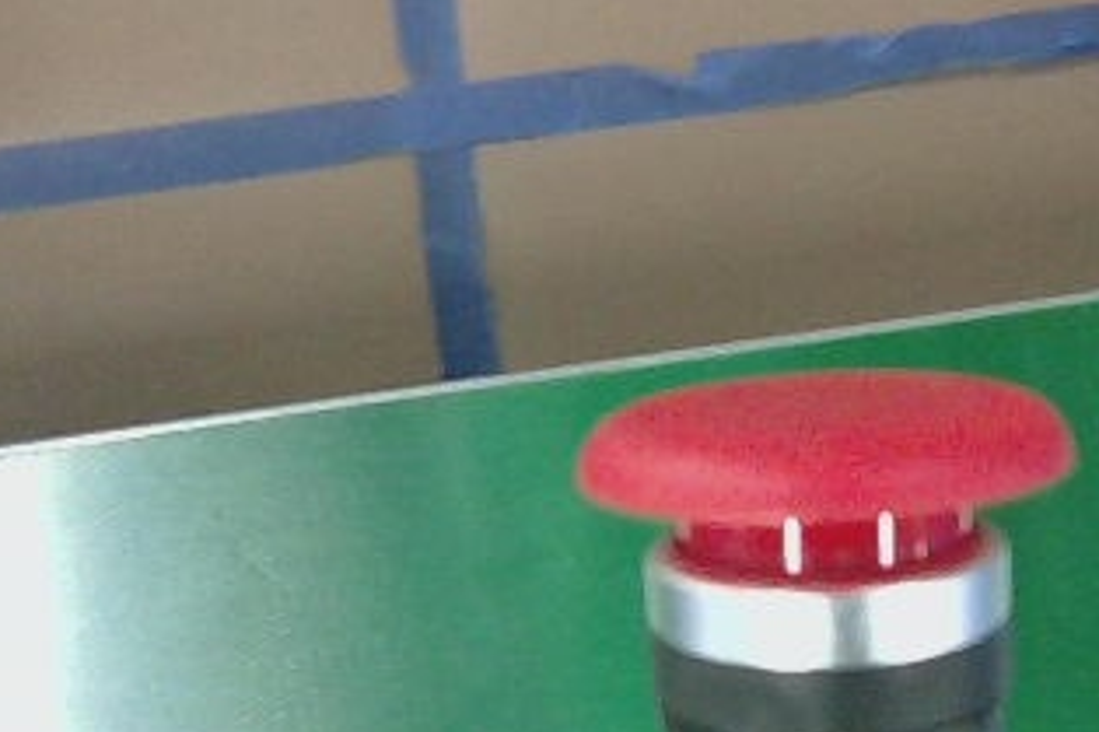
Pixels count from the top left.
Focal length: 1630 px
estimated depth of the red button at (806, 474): 13.1 cm
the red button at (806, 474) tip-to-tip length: 4.2 cm
